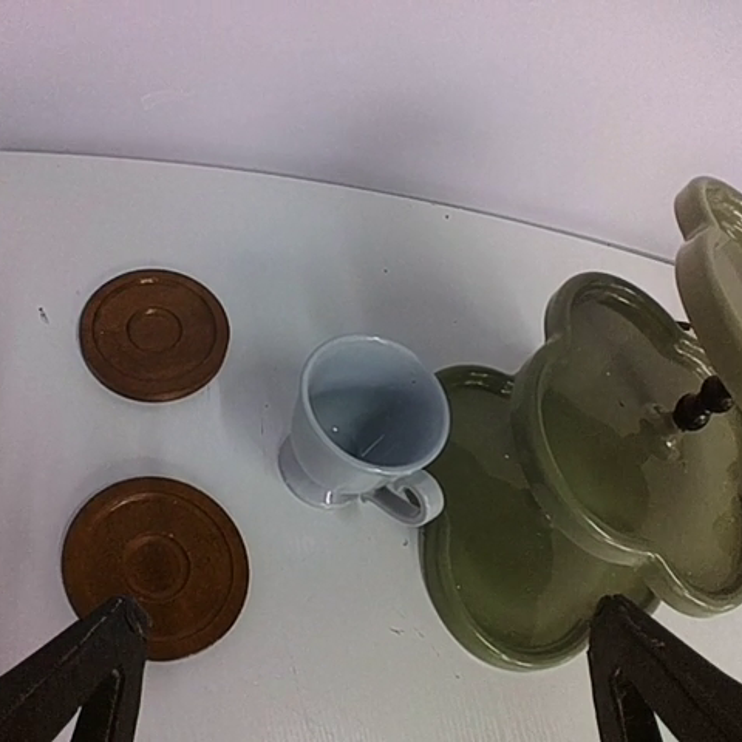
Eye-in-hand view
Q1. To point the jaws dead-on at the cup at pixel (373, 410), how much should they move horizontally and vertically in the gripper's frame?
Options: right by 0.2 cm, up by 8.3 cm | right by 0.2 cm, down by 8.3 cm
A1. right by 0.2 cm, down by 8.3 cm

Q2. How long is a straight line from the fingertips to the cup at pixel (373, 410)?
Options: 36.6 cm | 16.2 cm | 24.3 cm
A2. 24.3 cm

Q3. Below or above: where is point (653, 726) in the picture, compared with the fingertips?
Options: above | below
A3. below

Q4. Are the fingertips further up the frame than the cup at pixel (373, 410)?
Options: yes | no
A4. no

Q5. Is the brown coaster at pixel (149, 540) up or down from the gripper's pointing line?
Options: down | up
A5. down

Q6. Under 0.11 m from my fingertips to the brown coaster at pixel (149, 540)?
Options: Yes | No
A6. No

